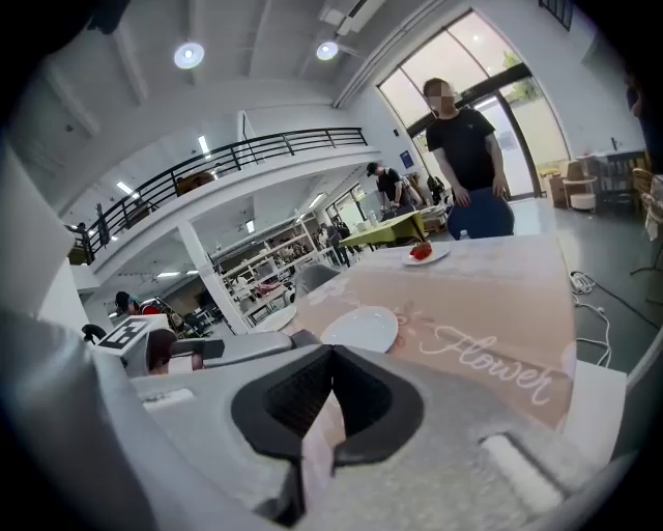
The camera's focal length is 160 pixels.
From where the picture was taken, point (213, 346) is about 0.1 m away.
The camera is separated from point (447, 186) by 3.0 m.
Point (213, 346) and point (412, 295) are 0.3 m apart.
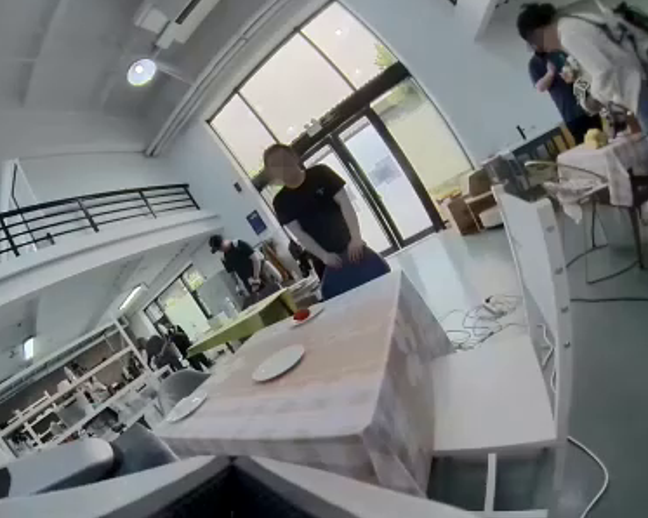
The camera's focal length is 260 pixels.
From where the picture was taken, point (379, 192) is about 4.7 m away.
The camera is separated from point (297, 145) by 4.6 m.
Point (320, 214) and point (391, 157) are 3.5 m apart.
